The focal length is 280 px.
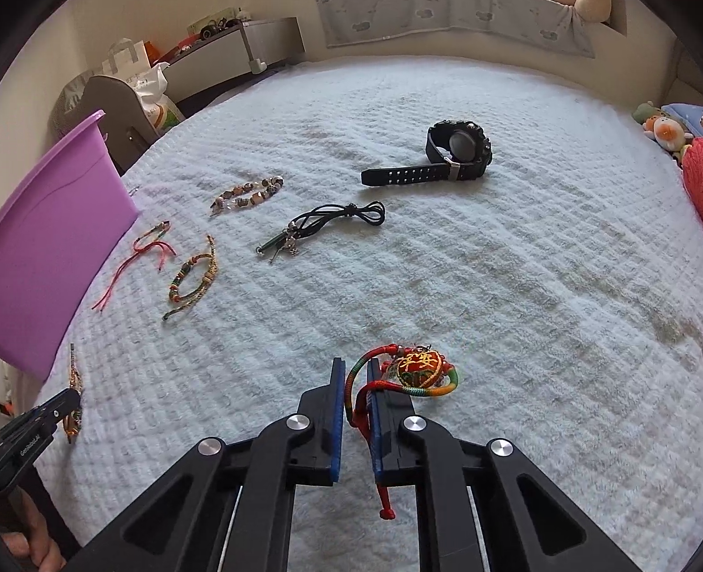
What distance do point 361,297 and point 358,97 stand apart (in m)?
0.449

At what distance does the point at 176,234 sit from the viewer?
267mm

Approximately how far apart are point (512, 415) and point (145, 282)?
32.3 centimetres

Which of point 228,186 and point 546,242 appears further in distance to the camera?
point 228,186

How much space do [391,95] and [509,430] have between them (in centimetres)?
53.8

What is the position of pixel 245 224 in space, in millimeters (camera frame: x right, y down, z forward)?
(-99, -59, 246)

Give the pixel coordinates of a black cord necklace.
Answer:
(352, 210)

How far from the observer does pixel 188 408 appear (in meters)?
0.146

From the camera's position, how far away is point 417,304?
16.6cm

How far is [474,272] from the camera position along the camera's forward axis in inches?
6.84

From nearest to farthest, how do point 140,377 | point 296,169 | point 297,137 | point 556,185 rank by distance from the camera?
point 140,377 → point 556,185 → point 296,169 → point 297,137

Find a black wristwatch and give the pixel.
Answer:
[447, 153]

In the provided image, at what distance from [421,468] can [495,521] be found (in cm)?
2.5

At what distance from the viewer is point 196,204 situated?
29.8 cm

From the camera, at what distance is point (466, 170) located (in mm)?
231

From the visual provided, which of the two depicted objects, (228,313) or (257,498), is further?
(228,313)

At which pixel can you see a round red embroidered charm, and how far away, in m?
(418,370), 0.110 m

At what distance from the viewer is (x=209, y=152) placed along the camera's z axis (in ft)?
1.331

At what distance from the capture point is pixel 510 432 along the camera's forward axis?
112 millimetres

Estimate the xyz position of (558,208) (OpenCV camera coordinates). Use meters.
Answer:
(0.193, -0.076, 0.204)
